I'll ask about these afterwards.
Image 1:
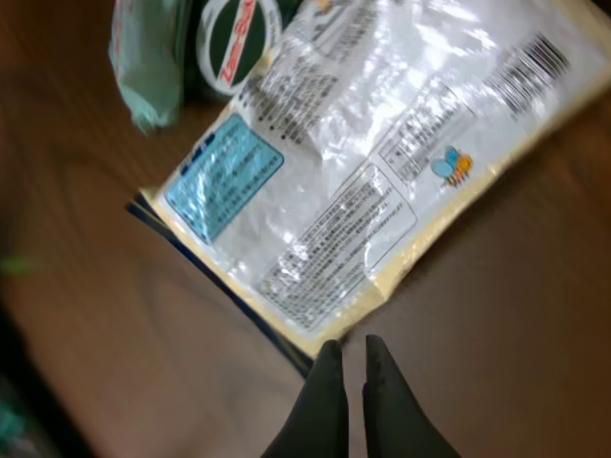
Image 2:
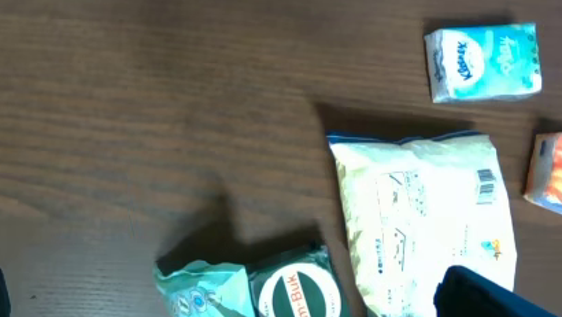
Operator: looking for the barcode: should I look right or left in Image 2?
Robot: Right
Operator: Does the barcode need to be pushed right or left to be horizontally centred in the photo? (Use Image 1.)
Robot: Left
